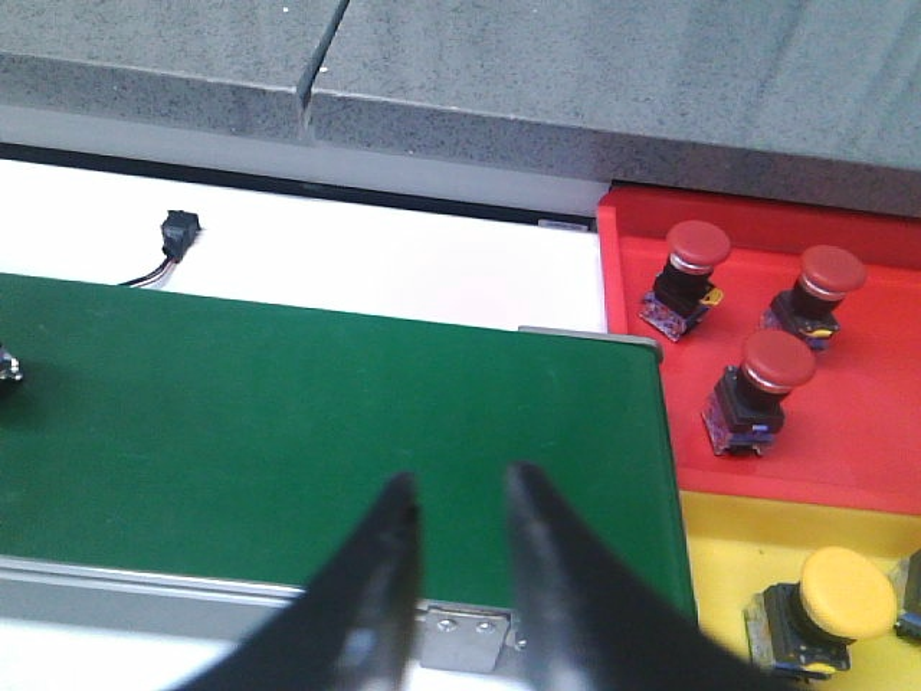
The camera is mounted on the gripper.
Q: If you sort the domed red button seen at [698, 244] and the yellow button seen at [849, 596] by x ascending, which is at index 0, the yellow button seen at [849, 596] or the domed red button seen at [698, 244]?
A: the domed red button
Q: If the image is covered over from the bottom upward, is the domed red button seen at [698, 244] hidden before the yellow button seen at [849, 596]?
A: no
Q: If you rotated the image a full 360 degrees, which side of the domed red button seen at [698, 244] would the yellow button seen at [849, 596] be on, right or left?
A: right
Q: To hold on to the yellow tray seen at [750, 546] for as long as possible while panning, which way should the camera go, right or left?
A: right
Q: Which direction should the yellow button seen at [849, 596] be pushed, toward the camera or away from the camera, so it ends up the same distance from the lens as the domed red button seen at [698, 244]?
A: away from the camera
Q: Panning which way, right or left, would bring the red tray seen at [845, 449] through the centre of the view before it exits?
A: right
